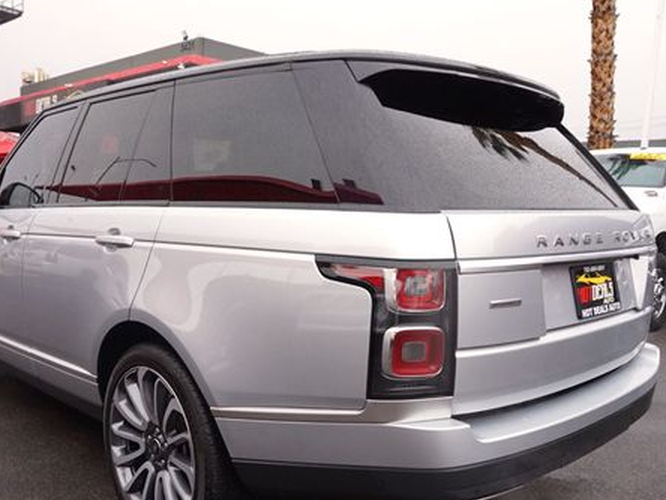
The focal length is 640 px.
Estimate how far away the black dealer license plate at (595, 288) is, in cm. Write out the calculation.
Endpoints: (590, 264), (599, 316)
Actual size ≈ 16.6 cm
Size in pixels = √((599 − 590)² + (316 − 264)²) = 53 px
Depth = focal length × actual size ÷ size in pixels = 640 × 16.6 ÷ 53 = 200.5 cm
